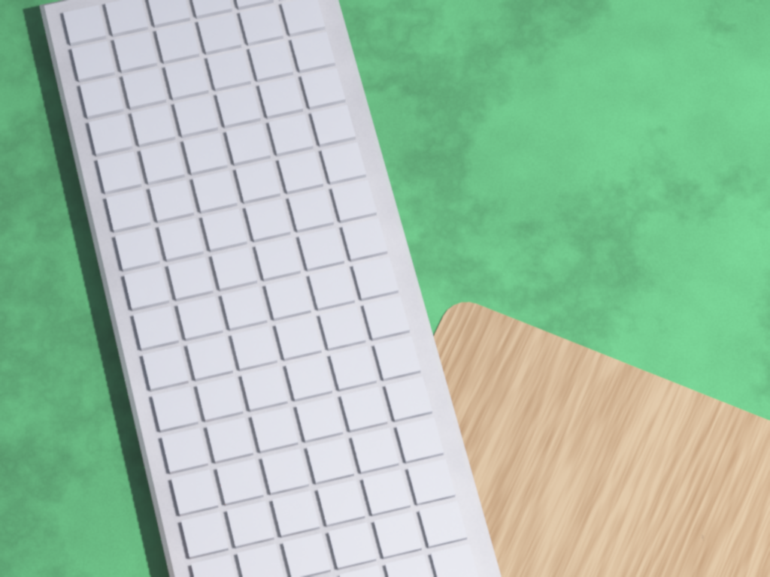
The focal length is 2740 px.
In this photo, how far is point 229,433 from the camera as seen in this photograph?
3.700 ft

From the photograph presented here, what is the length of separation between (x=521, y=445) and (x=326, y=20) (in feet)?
0.704

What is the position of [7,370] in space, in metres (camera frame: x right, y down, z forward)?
(-0.160, 0.035, 1.161)

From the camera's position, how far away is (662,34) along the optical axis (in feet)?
4.036

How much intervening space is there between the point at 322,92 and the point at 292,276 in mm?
89

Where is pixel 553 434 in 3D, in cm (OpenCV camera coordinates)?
(7.1, 6.1, 114.6)

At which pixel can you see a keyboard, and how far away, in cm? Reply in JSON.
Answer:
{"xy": [263, 293], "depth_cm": 115.8}

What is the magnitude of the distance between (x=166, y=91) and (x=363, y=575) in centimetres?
24.1

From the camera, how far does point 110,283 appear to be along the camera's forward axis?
1.160m

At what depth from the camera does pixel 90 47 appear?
1.206 m

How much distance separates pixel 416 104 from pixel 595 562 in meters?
0.227

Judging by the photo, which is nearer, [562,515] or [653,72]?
[562,515]

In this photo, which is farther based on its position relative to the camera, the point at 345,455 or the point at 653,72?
the point at 653,72

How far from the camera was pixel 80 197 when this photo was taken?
3.922 feet

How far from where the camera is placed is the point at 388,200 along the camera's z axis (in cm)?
117.7

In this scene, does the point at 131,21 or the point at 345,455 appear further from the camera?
the point at 131,21

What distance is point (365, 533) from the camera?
1109 mm

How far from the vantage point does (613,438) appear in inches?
45.08
